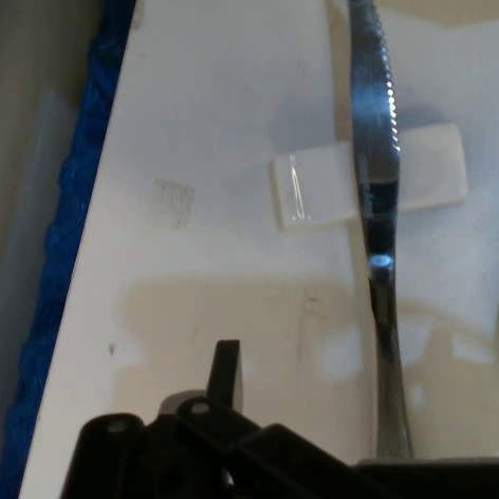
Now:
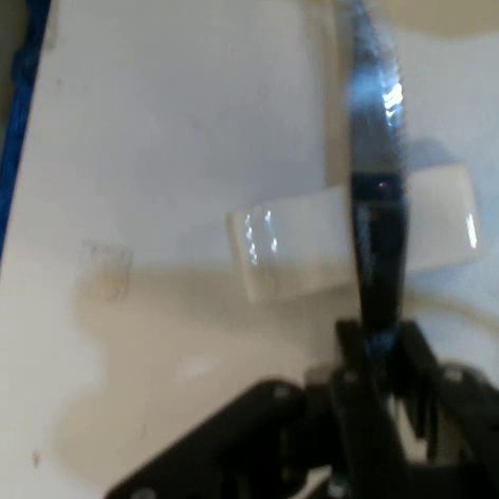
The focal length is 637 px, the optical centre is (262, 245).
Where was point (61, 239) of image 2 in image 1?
[139, 178]
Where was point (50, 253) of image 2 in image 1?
[130, 188]
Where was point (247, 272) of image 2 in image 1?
[284, 204]
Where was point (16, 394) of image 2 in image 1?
[99, 298]
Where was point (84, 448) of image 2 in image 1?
[150, 341]
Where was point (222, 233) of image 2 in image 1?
[264, 176]
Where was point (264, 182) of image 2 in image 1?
[299, 137]
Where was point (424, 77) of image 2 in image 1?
[430, 56]
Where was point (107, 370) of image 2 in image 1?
[170, 281]
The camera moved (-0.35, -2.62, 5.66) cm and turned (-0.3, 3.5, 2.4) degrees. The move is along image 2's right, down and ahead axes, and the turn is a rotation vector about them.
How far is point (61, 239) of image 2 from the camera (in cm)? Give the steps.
In image 1: (139, 178)
Lens distortion: small
Corrected for the turn = (139, 178) rotated by (0.3, -3.5, -2.4) degrees = (95, 180)
Parallax in y = 180 - 239 = -59 px
Pixels from centre = 180 - 245 = -65 px
Depth = (focal length × move down - pixels from centre × move ahead) / parallax = (637 × (-2.62) - (-65) × 5.66) / (-59) = (-1668.94 - (-367.9)) / (-59) = -1301.04 / (-59) = 22.1 cm
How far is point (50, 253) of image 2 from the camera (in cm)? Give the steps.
In image 1: (130, 188)
Lens distortion: small
Corrected for the turn = (130, 188) rotated by (0.3, -3.5, -2.4) degrees = (86, 190)
Parallax in y = 190 - 253 = -63 px
Pixels from centre = 190 - 245 = -55 px
Depth = (focal length × move down - pixels from centre × move ahead) / parallax = (637 × (-2.62) - (-55) × 5.66) / (-63) = (-1668.94 - (-311.3)) / (-63) = -1357.64 / (-63) = 21.5 cm
